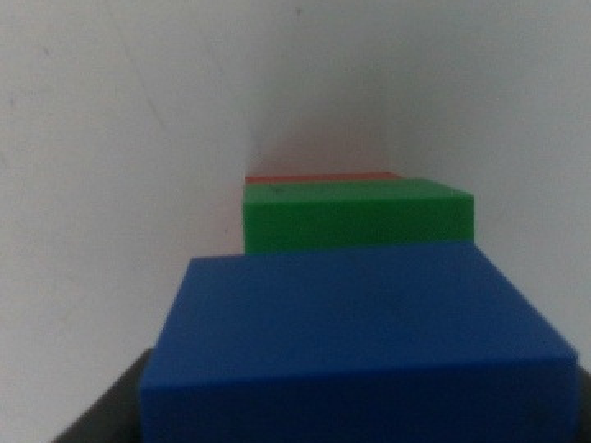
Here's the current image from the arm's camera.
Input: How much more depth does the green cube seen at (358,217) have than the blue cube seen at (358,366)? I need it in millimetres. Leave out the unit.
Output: 60
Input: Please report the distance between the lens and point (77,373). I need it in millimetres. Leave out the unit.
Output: 260
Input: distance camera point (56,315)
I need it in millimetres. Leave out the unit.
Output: 257
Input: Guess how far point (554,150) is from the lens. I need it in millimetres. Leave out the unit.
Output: 257
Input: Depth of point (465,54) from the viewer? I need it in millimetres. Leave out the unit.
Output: 251
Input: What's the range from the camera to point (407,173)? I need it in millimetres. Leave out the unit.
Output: 256
